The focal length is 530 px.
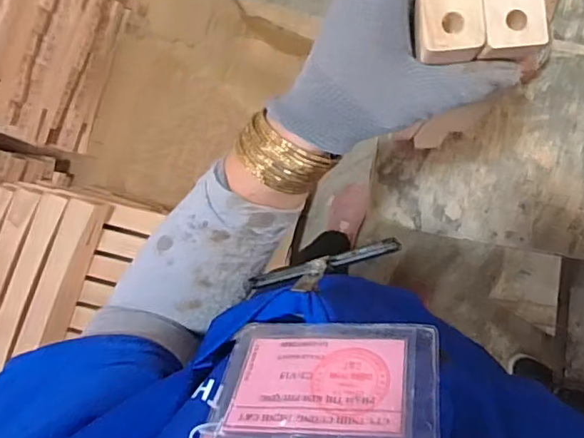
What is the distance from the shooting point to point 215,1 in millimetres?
1302

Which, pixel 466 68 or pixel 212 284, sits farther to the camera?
pixel 212 284

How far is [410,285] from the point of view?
4.522 feet

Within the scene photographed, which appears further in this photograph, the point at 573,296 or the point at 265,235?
the point at 573,296

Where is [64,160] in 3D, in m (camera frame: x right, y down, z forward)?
(-0.555, -0.150, 1.389)

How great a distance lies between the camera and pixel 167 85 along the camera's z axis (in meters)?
1.374

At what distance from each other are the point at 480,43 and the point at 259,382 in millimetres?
188

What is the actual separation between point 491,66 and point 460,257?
3.818 ft

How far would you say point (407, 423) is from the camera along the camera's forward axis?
22.8 centimetres

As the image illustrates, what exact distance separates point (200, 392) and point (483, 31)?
8.29 inches

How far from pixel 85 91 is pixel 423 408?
51.58 inches

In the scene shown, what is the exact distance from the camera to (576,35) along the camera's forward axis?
568 millimetres

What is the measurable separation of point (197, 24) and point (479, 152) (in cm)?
95.3

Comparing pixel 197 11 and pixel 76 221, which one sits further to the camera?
pixel 197 11

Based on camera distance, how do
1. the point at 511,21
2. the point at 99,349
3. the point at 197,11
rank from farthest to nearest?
the point at 197,11
the point at 99,349
the point at 511,21

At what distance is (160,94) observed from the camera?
54.39 inches

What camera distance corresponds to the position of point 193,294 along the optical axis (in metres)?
0.366

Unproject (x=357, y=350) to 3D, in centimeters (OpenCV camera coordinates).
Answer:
(3.3, 6.3, 26.3)

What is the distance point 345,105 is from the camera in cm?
26.4

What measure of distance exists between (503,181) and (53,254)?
779mm

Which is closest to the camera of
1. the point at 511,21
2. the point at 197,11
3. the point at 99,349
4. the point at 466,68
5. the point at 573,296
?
the point at 511,21

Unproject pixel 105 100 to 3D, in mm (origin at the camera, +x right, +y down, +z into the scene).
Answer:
(-467, -307, 1398)

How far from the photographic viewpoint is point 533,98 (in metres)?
0.573
